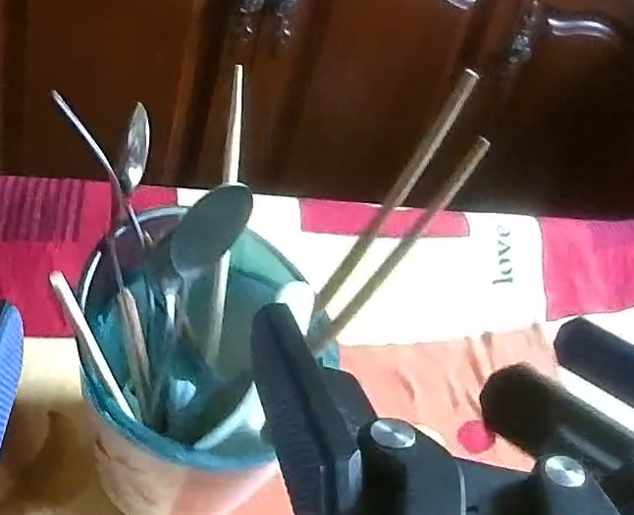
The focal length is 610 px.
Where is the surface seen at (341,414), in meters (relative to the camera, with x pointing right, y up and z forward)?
(0.005, -0.024, 0.092)

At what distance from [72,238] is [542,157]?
916 millimetres

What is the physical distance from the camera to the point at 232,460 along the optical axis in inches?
9.12

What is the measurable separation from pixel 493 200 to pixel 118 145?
26.92 inches

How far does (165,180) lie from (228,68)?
206 millimetres

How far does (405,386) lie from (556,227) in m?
0.24

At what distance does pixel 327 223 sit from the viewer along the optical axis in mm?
469

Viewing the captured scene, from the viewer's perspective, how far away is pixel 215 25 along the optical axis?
735mm

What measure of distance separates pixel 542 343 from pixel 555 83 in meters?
0.61

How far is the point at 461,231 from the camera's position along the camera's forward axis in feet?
1.70

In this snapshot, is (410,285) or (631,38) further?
(631,38)

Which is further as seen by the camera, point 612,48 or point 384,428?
point 612,48

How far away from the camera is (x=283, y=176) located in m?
0.94

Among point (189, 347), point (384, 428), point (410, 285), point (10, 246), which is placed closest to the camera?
point (384, 428)

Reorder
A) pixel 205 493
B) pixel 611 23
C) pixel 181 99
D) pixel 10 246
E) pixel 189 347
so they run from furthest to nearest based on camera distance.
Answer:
pixel 611 23, pixel 181 99, pixel 10 246, pixel 189 347, pixel 205 493

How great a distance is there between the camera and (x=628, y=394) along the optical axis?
7.30 inches

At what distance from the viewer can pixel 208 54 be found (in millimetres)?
762

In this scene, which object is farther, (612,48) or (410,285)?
(612,48)

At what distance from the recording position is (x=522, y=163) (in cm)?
106.3

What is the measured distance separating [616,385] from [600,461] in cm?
7.6

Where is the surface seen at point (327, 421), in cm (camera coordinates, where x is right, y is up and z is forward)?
(0.2, -2.4, 8.9)

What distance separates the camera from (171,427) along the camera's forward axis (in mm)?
284

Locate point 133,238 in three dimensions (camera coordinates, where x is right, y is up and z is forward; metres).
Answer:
(-0.082, 0.008, 0.264)
